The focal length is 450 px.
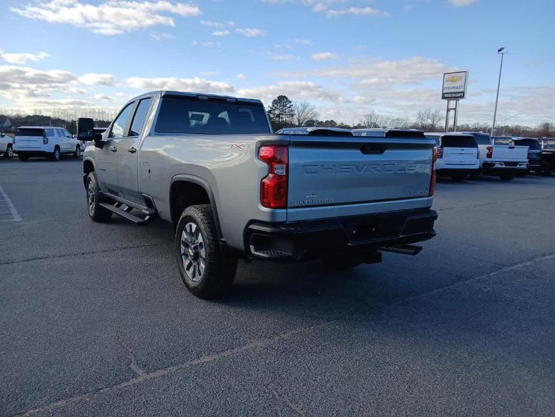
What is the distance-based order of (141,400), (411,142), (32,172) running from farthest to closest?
(32,172) → (411,142) → (141,400)

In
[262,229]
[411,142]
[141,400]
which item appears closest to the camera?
[141,400]

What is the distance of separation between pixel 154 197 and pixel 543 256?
543 centimetres

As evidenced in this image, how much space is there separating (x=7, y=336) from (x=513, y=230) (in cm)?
797

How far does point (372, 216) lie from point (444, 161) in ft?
47.1

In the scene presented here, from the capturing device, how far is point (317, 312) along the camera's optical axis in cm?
414

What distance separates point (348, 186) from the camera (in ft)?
12.5

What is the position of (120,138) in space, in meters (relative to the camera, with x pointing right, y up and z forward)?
(-2.21, 0.98, 6.28)

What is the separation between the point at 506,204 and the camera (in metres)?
11.7

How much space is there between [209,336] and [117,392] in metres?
0.93

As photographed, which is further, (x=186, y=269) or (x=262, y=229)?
(x=186, y=269)

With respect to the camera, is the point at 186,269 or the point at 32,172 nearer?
the point at 186,269

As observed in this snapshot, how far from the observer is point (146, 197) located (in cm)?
548

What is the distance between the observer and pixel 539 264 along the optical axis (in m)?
5.97

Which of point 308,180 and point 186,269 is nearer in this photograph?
point 308,180

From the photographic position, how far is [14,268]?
508cm

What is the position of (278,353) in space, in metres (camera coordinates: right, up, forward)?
(0.01, -1.08, 3.34)

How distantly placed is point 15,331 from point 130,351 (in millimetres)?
1022

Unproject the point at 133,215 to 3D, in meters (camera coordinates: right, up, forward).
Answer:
(-1.89, -0.09, 5.86)

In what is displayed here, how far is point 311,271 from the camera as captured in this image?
536cm

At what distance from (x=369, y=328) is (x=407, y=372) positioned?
2.35 feet

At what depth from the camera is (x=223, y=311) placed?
406 cm

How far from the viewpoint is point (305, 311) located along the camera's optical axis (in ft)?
13.6
